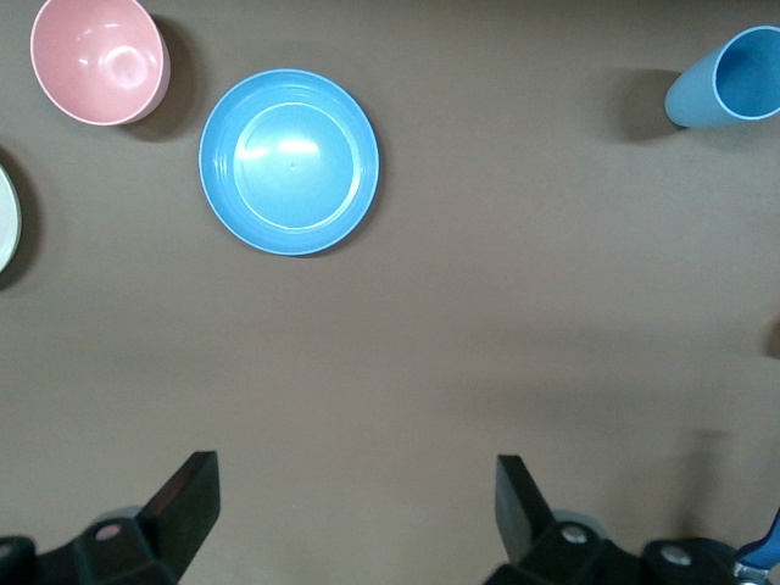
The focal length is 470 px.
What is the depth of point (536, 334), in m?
0.56
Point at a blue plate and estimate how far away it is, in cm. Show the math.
Pixel: (288, 143)
Opposite edges: (288, 70), (288, 254)
Size in pixels = 254 − 70 = 184 px
Real size ≈ 19.8 cm
Distance = focal length × real size ÷ size in pixels = 470 × 19.8 ÷ 184 = 50.6 cm
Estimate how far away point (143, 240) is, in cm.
55.6
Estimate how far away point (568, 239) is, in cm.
54.1
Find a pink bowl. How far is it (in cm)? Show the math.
Pixel: (101, 63)
Opposite edges: (33, 62), (168, 62)
Size in pixels = 168 − 33 = 135 px
Real size ≈ 13.8 cm
Distance = focal length × real size ÷ size in pixels = 470 × 13.8 ÷ 135 = 48.0 cm
